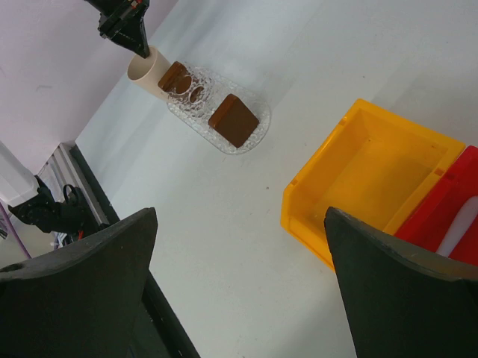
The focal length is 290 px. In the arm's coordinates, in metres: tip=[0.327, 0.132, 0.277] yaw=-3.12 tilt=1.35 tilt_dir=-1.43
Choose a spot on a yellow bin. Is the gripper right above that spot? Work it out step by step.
Yellow bin: at (379, 163)
Where the gripper would land: (341, 271)
Offset right in the picture ≈ 0.068 m
Offset up in the picture ≈ 0.129 m
Picture right, in the arm's axes = (cos(yaw), sin(yaw)) = (cos(-3.12), sin(-3.12)) = (-1.000, -0.022)
Picture up, in the arm's axes = (-sin(yaw), cos(yaw)) = (0.022, -1.000)
Move = offset right * picture right + offset up * picture up = 0.068 * (-1.000, -0.022) + 0.129 * (0.022, -1.000) = (-0.065, -0.130) m
New position = tip + move = (0.327, 0.132) + (-0.065, -0.130) = (0.262, 0.002) m
Length of the move = sqrt((-0.065)^2 + (-0.130)^2) = 0.145 m
Lined up (within 0.02 m)? 0.145 >= 0.02, so no
